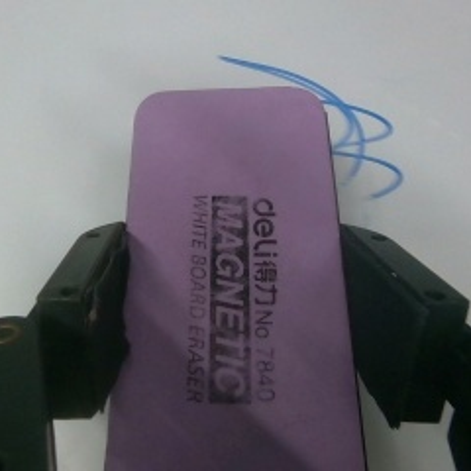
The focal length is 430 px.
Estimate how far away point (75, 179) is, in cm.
14.2
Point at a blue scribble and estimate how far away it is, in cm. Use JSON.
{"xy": [352, 144], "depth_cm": 13.8}
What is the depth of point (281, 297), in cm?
8.2
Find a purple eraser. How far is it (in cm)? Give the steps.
Position in the image: (236, 397)
Opposite edges: (130, 279), (342, 279)
Apparent span = 342 - 130 = 212 px
Physical span ≈ 4.2 cm
Distance from the camera = focal length * physical span / apparent span = 430 * 4.2 / 212 = 8.5 cm
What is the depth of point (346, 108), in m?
0.14
